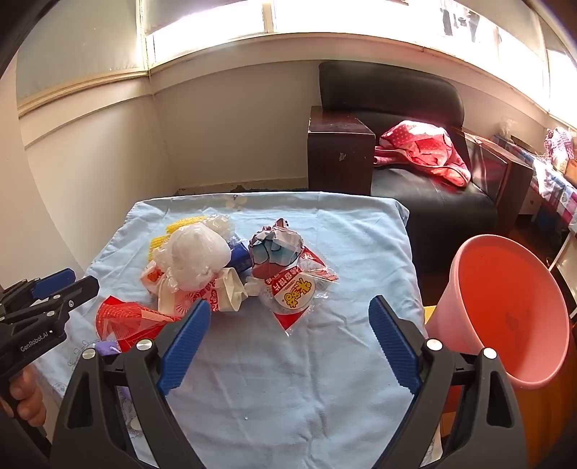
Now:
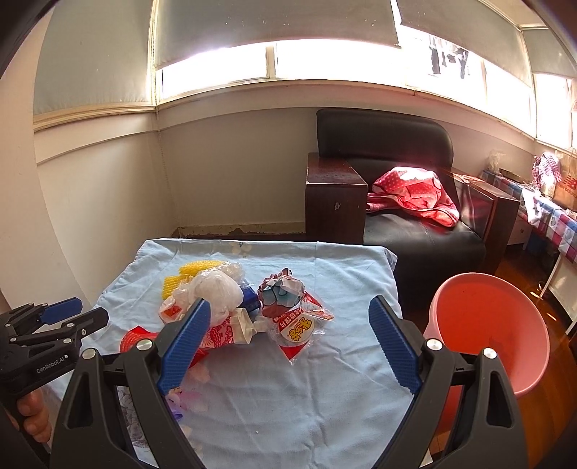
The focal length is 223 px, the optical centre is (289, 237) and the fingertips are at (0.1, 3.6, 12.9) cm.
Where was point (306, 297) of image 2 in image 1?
[305, 253]
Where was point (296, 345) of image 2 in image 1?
[292, 312]
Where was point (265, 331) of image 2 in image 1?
[257, 295]
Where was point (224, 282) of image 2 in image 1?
[203, 237]
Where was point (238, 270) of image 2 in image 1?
[227, 224]
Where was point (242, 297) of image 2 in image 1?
[229, 255]
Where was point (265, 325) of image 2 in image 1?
[257, 288]
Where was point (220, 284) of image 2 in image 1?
[198, 239]
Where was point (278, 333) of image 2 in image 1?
[272, 297]
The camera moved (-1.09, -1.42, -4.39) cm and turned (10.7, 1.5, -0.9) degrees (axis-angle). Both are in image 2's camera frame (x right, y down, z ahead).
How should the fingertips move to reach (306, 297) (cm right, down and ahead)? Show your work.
Same point in image 1: (305, 253)
Lens distortion: small
Corrected for the turn = (305, 253) rotated by (-10.7, -1.5, 0.9) degrees = (299, 296)
Shift in x = 299 - 306 = -7 px, too small to triangulate
Depth ≈ 26.4 cm
Right of the camera = (x - centre x) × depth / focal length = (306 - 289) × 26.4 / 223 = 2.0 cm
Down from the camera = (y - centre y) × depth / focal length = (297 - 237) × 26.4 / 223 = 7.1 cm
Offset = (right, down, depth) - fingertips = (2.0, 7.1, 26.4) - (0.1, 3.6, 12.9) = (1.9, 3.5, 13.5) cm
Between the fingers? no
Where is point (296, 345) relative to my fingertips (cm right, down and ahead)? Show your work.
Same point in image 1: (292, 312)
Lens distortion: too large to triangulate
Depth ≈ 22.4 cm
Right of the camera ≈ 0.7 cm
Down from the camera ≈ 11.8 cm
Offset = (right, down, depth) - fingertips = (0.7, 11.8, 22.4) - (0.1, 3.6, 12.9) = (0.6, 8.2, 9.5) cm
Between the fingers? no
